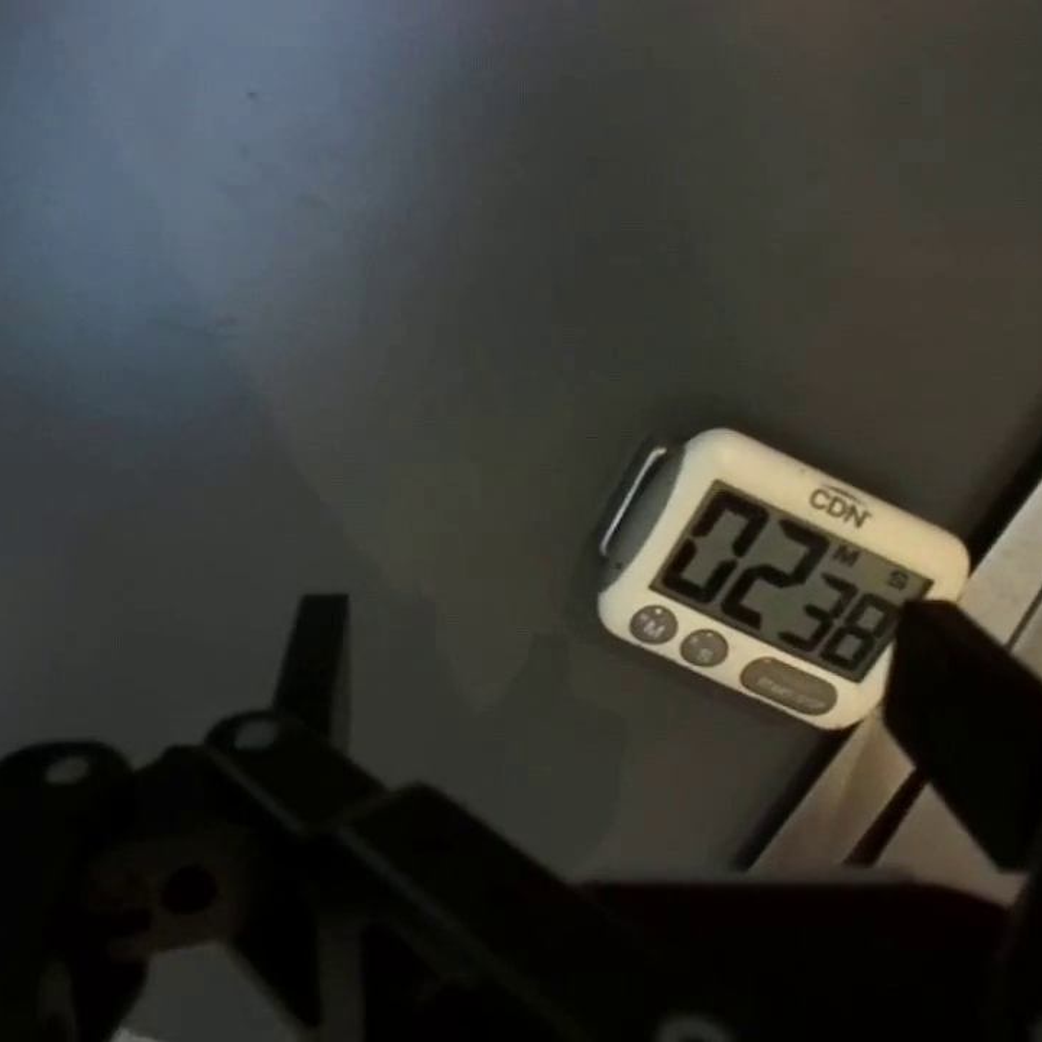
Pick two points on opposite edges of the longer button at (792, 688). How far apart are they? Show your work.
True size ~ 2.6 cm
Edge pixels: (743, 668), (833, 705)
Size in pixels = sqrt((833 - 743)**2 + (705 - 668)**2) = 97 px
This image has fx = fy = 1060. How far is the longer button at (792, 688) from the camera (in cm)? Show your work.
Depth = focal length * true size / size in pixels = 1060 * 2.6 / 97 = 28.4 cm
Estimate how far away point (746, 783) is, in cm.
31.9
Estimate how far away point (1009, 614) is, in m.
0.285
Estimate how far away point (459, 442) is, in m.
0.292
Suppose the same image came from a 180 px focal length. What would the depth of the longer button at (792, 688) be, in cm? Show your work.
Depth = focal length * true size / size in pixels = 180 * 2.6 / 97 = 4.8 cm
